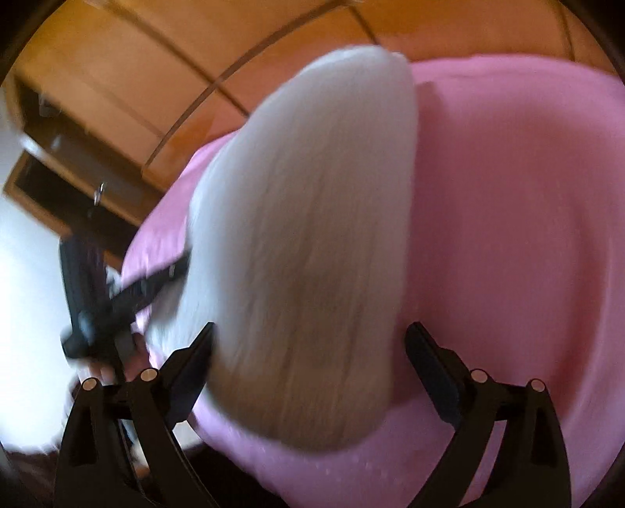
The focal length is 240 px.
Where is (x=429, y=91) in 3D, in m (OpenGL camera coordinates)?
(0.149, 0.217, -0.218)

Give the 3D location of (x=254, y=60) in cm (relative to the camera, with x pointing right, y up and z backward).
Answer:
(-11.9, 43.4, -37.0)

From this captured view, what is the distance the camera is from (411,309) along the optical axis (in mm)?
135

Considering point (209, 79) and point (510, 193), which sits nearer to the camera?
point (510, 193)

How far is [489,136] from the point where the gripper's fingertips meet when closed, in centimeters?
21.9

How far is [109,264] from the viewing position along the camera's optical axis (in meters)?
1.793

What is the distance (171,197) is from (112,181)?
1.248 metres

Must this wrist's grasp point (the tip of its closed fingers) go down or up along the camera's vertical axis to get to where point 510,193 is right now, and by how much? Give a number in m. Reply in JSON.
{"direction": "up", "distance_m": 0.087}

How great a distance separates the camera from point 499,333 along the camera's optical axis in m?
0.098

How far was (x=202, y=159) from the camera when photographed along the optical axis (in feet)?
1.978

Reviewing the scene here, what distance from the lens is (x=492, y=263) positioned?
0.116 metres

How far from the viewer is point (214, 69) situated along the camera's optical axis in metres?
0.391

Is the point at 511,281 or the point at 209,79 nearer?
the point at 511,281

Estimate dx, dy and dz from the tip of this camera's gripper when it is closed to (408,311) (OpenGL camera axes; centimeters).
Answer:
(5.8, 0.8, -0.6)

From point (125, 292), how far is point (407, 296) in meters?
0.234

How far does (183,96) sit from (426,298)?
0.719 m

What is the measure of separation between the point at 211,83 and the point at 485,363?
0.688 metres

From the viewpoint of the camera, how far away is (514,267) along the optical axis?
0.106 meters

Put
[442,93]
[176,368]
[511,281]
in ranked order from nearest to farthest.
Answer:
[176,368] → [511,281] → [442,93]

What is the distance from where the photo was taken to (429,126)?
19.1 cm

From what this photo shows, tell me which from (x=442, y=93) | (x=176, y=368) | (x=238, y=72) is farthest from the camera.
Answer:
(x=238, y=72)

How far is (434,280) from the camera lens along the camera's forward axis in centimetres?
13.4

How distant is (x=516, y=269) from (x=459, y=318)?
4.8cm

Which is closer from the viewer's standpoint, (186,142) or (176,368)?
(176,368)

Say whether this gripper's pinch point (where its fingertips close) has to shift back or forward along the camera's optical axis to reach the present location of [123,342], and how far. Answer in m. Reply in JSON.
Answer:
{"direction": "forward", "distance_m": 0.062}

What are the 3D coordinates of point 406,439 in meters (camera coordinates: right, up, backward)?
(0.054, -0.099, -0.102)

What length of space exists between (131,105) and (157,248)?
54.8 cm
